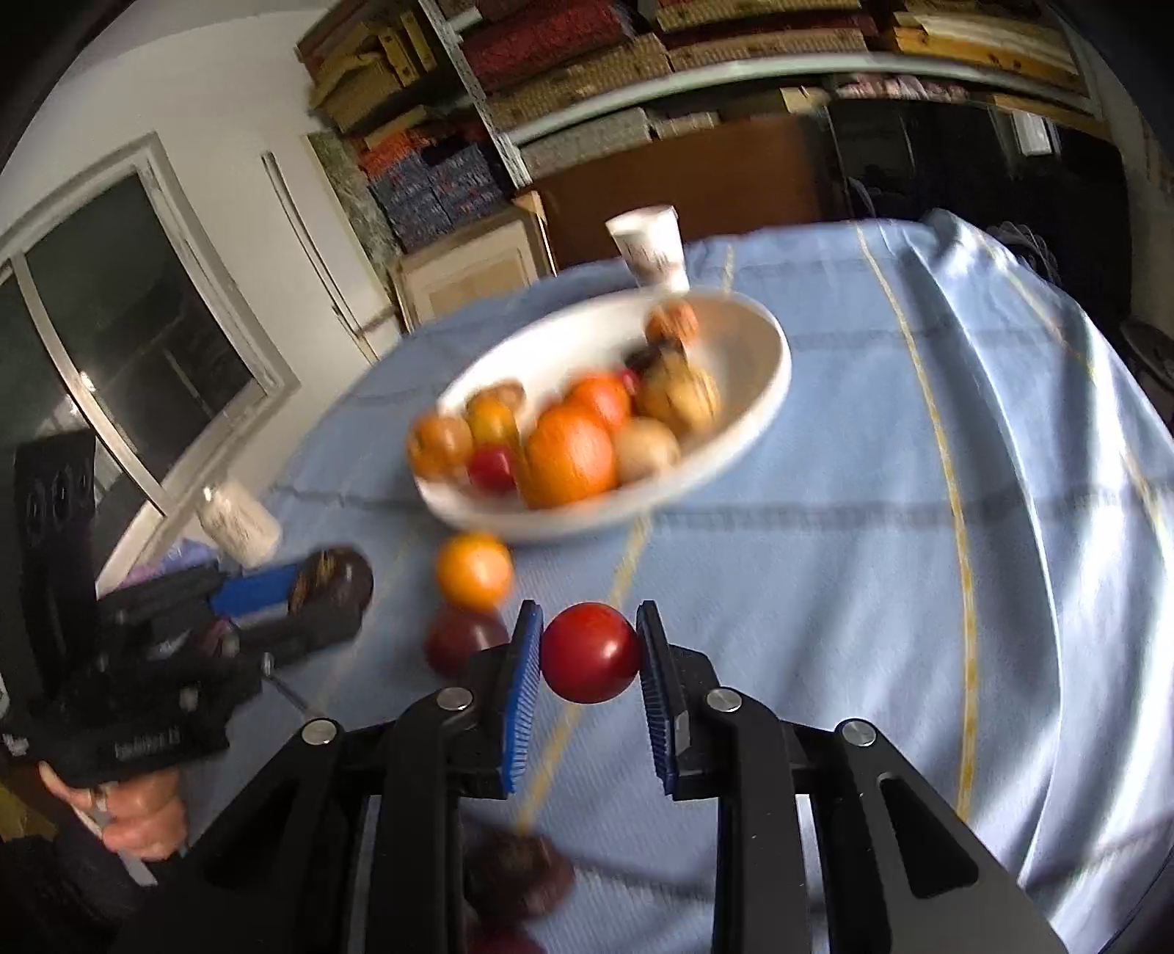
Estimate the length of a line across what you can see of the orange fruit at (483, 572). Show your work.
Real size ~ 3.8 cm
Edges: (436, 572), (513, 572)
Apparent size = 513 - 436 = 77 px
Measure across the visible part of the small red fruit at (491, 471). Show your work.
Real size ~ 2.9 cm
Edges: (491, 445), (491, 493)
Apparent size = 493 - 445 = 48 px
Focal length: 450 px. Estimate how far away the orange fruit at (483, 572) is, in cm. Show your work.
Distance = focal length * real size / apparent size = 450 * 3.8 / 77 = 22.2 cm
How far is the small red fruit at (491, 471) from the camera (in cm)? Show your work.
Distance = focal length * real size / apparent size = 450 * 2.9 / 48 = 27.2 cm
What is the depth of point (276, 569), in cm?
16.1
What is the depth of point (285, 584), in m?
0.16
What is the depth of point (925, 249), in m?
0.32
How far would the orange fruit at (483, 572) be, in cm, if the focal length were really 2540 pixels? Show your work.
Distance = focal length * real size / apparent size = 2540 * 3.8 / 77 = 125.4 cm
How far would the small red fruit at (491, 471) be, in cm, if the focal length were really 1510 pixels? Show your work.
Distance = focal length * real size / apparent size = 1510 * 2.9 / 48 = 91.2 cm
